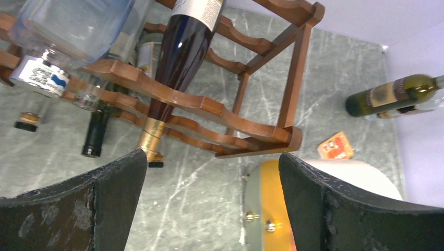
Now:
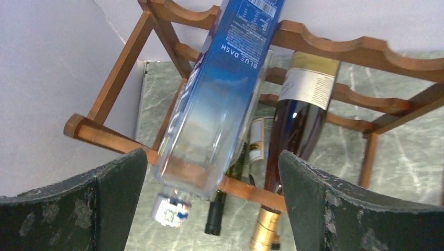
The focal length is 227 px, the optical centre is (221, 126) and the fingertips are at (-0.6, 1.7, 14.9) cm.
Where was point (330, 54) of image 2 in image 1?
out of view
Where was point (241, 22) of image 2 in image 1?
out of view
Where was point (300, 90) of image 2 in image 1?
[192, 7]
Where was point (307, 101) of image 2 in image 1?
[197, 18]
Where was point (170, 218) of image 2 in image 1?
[42, 80]
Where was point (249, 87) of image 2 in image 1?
out of view
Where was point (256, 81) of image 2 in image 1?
out of view
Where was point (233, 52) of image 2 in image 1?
out of view
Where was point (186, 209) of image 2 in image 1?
[64, 75]
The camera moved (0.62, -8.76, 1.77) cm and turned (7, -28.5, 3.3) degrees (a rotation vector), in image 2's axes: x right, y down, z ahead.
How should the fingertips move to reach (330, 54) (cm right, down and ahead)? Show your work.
Match in image 1: out of view, so can't triangulate
Depth by eye: about 28.9 cm
Right of the camera: about 14.0 cm
Down from the camera: about -9.4 cm
From the fingertips = (right, down, depth) - fingertips = (14.0, -9.4, 28.9) - (-0.6, 1.7, 14.9) = (14.6, -11.1, 14.0) cm
Would the fingertips close on that exact spot? no
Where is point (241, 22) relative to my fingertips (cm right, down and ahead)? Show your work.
Match in image 1: out of view, so can't triangulate
Depth by eye: about 23.2 cm
Right of the camera: about 2.0 cm
Down from the camera: about -10.8 cm
From the fingertips = (right, down, depth) - fingertips = (2.0, -10.8, 23.2) - (-0.6, 1.7, 14.9) = (2.6, -12.5, 8.3) cm
Would the fingertips close on that exact spot? no
